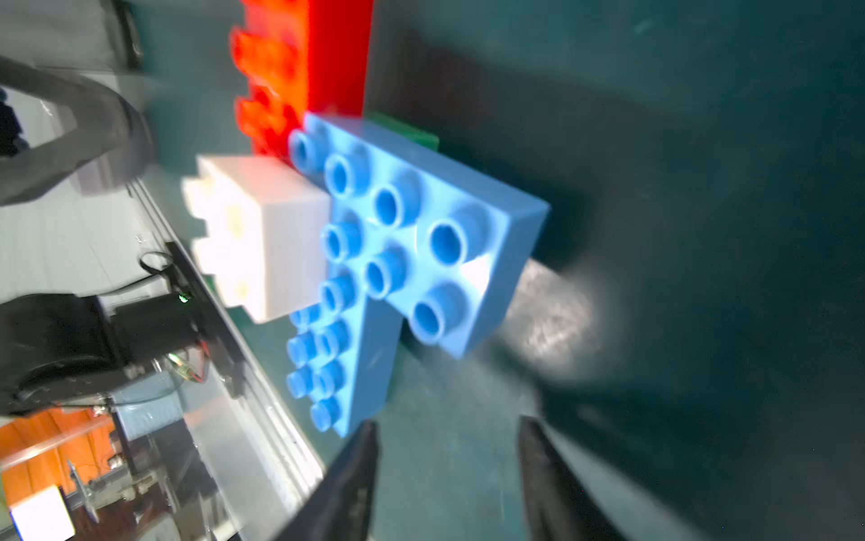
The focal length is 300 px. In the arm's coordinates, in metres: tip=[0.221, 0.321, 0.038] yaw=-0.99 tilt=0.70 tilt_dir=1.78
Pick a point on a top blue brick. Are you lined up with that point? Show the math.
Top blue brick: pixel (434, 231)
Going straight down, the gripper lands at: (495, 395)
Error right in the image: about 0.005 m, ignoring height (the point only appears left of the landing spot because of the viewpoint)
Error up in the image: about 0.062 m
Image right, in the arm's axes = (cos(yaw), sin(yaw)) = (cos(-0.99), sin(-0.99)) = (0.549, -0.836)
Image up, in the arm's axes = (-sin(yaw), cos(yaw)) = (0.836, 0.549)
Move = error right * image right + error up * image up = 0.005 * (0.549, -0.836) + 0.062 * (0.836, 0.549) = (0.055, 0.030) m
New position = tip + move = (0.221, 0.321) + (0.055, 0.030) = (0.276, 0.351) m
Distance to move = sqrt(0.055^2 + 0.030^2) = 0.063 m
Lined up (within 0.02 m)? 0.063 >= 0.02, so no
